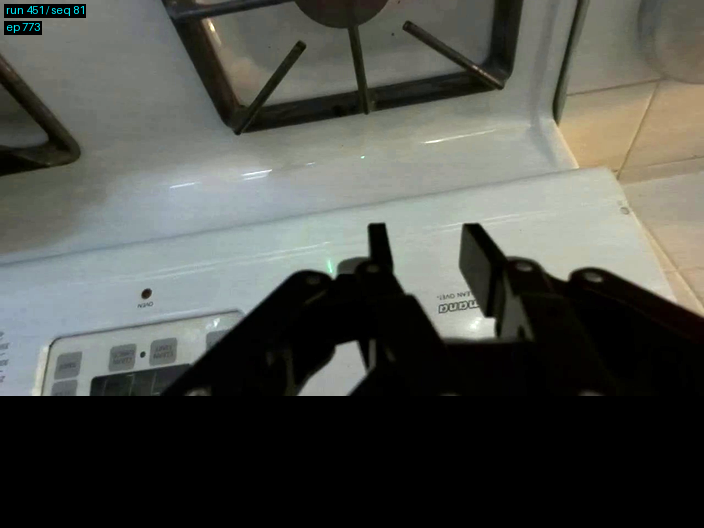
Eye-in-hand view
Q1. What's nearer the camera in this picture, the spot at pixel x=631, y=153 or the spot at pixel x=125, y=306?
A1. the spot at pixel x=125, y=306

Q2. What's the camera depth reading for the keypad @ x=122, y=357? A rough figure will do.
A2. 277 millimeters

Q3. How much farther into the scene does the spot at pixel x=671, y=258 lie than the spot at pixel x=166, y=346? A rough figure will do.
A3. 167 millimeters

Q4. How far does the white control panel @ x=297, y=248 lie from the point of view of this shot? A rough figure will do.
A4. 292 millimeters

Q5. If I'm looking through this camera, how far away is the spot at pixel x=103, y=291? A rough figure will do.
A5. 295 millimeters

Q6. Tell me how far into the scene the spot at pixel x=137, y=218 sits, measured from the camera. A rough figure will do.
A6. 398 millimeters

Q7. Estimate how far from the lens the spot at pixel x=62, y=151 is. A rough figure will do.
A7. 374 millimeters

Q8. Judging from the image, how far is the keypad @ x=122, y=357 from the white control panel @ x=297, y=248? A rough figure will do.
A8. 139 millimeters

